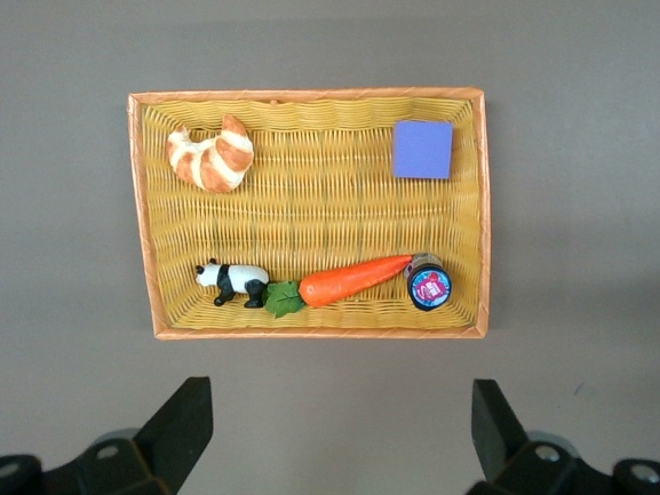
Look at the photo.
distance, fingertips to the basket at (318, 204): 41.2 centimetres
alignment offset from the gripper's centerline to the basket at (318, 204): left: 5.5 centimetres, then up: 7.0 centimetres
